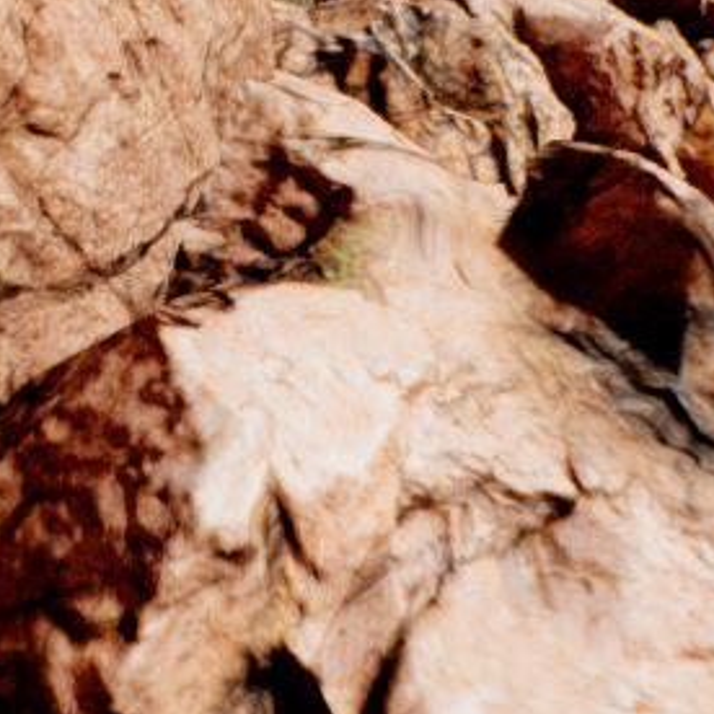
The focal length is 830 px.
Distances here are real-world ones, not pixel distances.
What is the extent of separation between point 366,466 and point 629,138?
8812mm

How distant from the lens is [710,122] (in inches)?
558

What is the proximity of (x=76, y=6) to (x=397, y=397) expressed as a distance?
14.6 feet

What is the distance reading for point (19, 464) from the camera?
6051 mm

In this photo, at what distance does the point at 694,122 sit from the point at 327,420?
10.6 meters

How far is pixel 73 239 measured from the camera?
714 centimetres

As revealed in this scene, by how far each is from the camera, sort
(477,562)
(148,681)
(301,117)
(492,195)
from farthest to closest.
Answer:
(492,195)
(301,117)
(477,562)
(148,681)

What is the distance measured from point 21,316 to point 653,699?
544cm

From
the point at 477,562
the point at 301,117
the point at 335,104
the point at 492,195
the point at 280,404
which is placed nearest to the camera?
the point at 280,404

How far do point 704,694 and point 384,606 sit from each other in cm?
234

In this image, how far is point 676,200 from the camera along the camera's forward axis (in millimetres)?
9827

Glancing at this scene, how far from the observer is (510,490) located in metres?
7.24

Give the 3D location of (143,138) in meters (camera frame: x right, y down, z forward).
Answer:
(-2.08, -2.13, 7.57)

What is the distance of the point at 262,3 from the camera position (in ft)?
28.6

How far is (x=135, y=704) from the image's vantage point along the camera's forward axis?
511 centimetres

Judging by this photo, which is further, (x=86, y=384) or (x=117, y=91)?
(x=117, y=91)

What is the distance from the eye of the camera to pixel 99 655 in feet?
16.6

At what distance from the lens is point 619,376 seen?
9.13 m

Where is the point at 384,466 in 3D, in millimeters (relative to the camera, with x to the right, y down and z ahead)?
(163, 792, 6726)

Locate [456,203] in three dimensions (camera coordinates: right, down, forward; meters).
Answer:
(1.10, -1.83, 9.54)

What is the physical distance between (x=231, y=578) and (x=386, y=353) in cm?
281

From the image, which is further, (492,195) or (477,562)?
(492,195)
